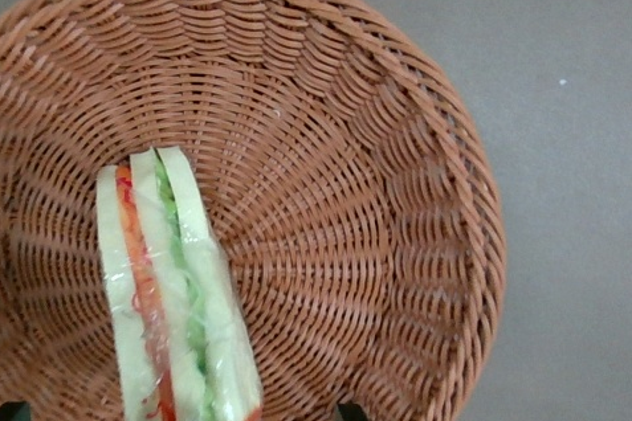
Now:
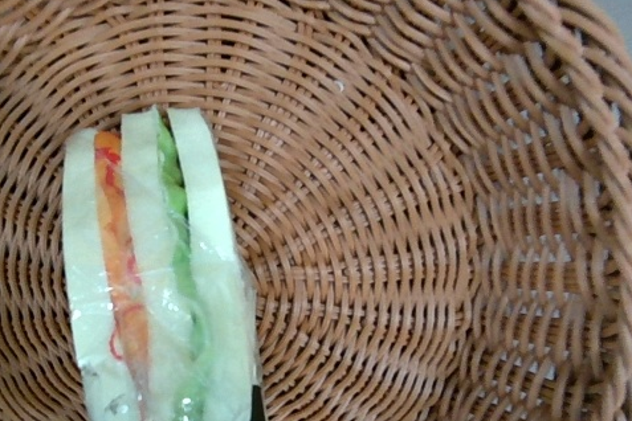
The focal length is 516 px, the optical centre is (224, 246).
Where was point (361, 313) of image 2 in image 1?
[311, 270]
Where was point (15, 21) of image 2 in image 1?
[49, 95]
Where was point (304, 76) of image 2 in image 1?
[251, 109]
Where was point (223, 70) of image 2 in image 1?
[195, 112]
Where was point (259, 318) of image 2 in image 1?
[239, 281]
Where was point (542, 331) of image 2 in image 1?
[434, 269]
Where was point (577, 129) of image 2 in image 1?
[426, 128]
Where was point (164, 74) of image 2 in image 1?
[155, 119]
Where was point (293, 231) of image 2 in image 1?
[256, 217]
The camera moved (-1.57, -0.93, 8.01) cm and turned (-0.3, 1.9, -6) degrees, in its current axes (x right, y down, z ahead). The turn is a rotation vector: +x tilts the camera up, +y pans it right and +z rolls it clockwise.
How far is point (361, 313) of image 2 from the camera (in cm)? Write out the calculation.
Match in image 1: (311, 270)
Lens distortion: small
With the camera's turn undone = (311, 270) rotated by (0.3, -1.9, 6) degrees = (291, 275)
Parallax in x = 291 - 361 = -70 px
Pixels from centre = 291 - 224 = 67 px
Depth = (focal length · move right - pixels from centre · move ahead) / parallax = (516 · (-1.57) - 67 · 8.01) / (-70) = (-810.12 - 536.67) / (-70) = -1346.79 / (-70) = 19.2 cm
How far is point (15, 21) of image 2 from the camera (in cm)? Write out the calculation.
Match in image 1: (49, 95)
Lens distortion: small
With the camera's turn undone = (49, 95) rotated by (0.3, -1.9, 6) degrees = (47, 72)
Parallax in y = 72 - 21 = 51 px
Pixels from centre = 72 - 246 = -174 px
Depth = (focal length · move down - pixels from centre · move ahead) / parallax = (516 · (-0.93) - (-174) · 8.01) / 51 = (-479.88 - (-1393.74)) / 51 = 913.86 / 51 = 17.9 cm
